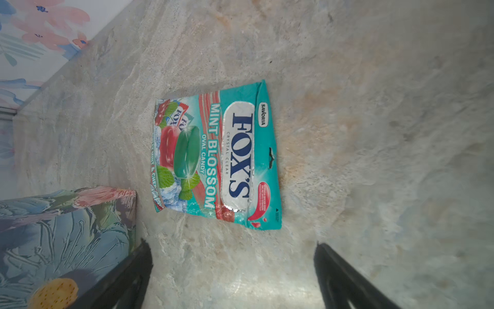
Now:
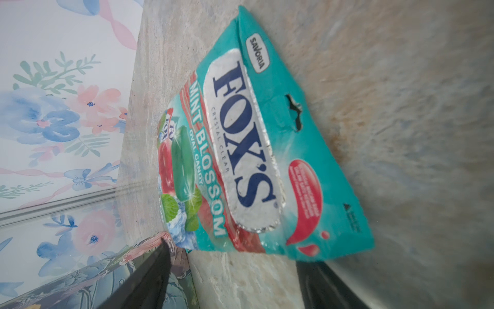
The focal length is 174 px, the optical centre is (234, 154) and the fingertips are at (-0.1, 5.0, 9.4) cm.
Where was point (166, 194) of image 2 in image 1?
[164, 167]
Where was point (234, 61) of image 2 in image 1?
[249, 112]
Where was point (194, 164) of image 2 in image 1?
[199, 158]
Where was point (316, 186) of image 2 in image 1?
[268, 197]
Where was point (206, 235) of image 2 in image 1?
[197, 205]
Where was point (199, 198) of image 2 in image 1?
[196, 181]
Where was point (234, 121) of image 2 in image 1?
[240, 148]
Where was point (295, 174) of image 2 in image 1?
[261, 188]
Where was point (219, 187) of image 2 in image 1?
[217, 180]
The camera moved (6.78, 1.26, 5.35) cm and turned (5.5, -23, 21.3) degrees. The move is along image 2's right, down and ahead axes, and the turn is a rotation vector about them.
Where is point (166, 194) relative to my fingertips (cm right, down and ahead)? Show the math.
In image 1: (164, 167)
Lens distortion: small
With the camera's turn undone = (164, 167) rotated by (-5.5, 23, -21.3) degrees = (247, 193)
Disparity in x = 247 − 166 = 81 px
Pixels from centre = 247 − 234 = 13 px
Depth = (focal length × move right − pixels from centre × move ahead) / disparity = (174 × 6.78 − 13 × 5.35) / 81 = (1179.72 − 69.55) / 81 = 1110.17 / 81 = 13.7 cm
Right of the camera ≈ -5.3 cm
Down from the camera ≈ 3.0 cm
From the fingertips = (right, down, depth) − fingertips = (-5.3, 3.0, 13.7) − (-0.1, 5.0, 9.4) = (-5.2, -2.0, 4.3) cm
Would the fingertips close on that exact spot? no
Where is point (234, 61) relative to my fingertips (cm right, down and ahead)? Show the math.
In image 1: (249, 112)
Lens distortion: small
With the camera's turn undone = (249, 112) rotated by (-5.5, 23, -21.3) degrees = (308, 109)
Disparity in x = 308 − 234 = 74 px
Pixels from centre = 308 − 234 = 74 px
Depth = (focal length × move right − pixels from centre × move ahead) / disparity = (174 × 6.78 − 74 × 5.35) / 74 = (1179.72 − 395.9) / 74 = 783.82 / 74 = 10.6 cm
Right of the camera ≈ 0.0 cm
Down from the camera ≈ -5.3 cm
From the fingertips = (right, down, depth) − fingertips = (0.0, -5.3, 10.6) − (-0.1, 5.0, 9.4) = (0.1, -10.3, 1.2) cm
Would the fingertips close on that exact spot? no
